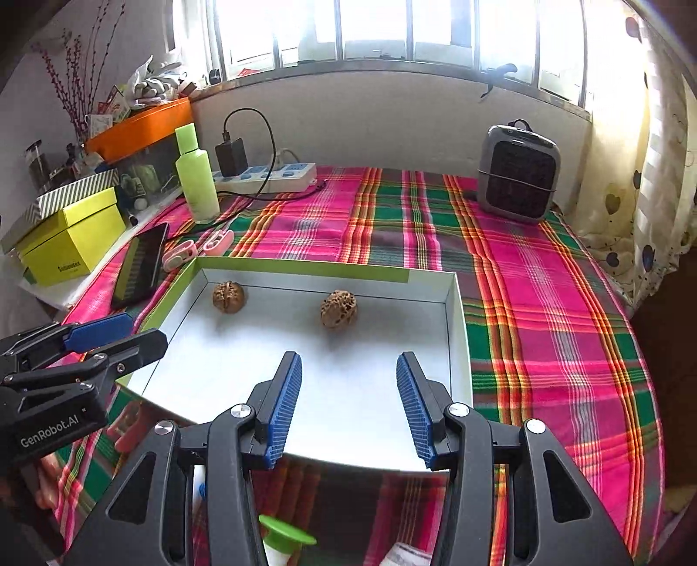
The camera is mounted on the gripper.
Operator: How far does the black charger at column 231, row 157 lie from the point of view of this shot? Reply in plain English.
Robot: From where the picture was taken, the black charger at column 231, row 157 is about 39.6 cm away.
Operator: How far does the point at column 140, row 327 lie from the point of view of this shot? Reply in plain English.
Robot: From where the picture was taken, the point at column 140, row 327 is about 22.0 cm away.
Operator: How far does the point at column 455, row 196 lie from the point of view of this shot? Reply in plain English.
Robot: From where the picture was taken, the point at column 455, row 196 is about 37.9 cm away.
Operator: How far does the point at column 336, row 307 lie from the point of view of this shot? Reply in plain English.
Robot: From where the picture was taken, the point at column 336, row 307 is about 19.2 cm away.
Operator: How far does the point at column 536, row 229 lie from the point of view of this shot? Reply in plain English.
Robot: From where the picture was taken, the point at column 536, row 229 is about 31.4 cm away.
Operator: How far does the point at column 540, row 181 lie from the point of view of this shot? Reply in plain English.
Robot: From where the picture was taken, the point at column 540, row 181 is about 26.6 cm away.
